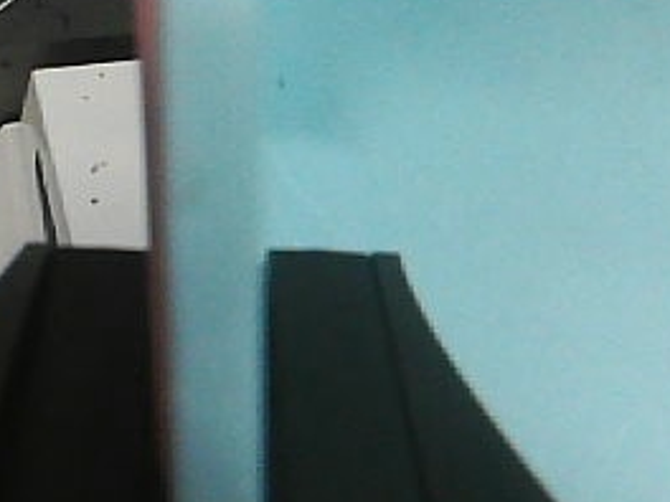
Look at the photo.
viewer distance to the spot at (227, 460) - 8 centimeters
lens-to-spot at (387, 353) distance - 10 centimeters
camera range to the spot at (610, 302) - 18 centimeters
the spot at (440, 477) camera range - 9 centimeters
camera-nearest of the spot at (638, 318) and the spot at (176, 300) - the spot at (176, 300)
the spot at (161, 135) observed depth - 8 centimeters
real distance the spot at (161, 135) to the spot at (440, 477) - 3 centimeters
